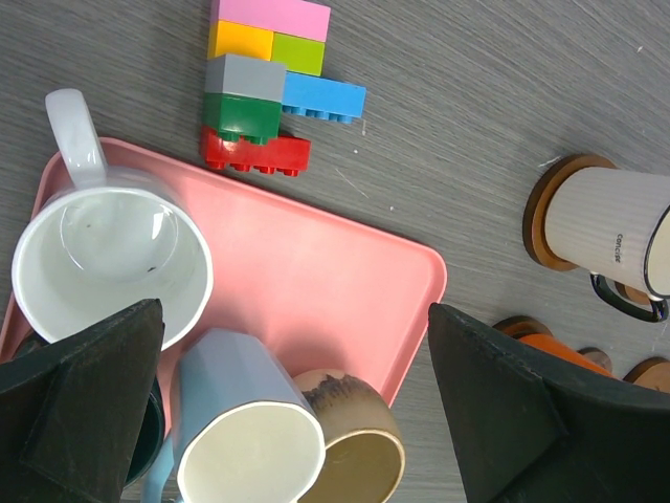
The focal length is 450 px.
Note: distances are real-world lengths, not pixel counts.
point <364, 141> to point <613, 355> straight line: 420 millimetres.
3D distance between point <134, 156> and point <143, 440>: 166 millimetres.
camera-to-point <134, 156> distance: 266 millimetres.
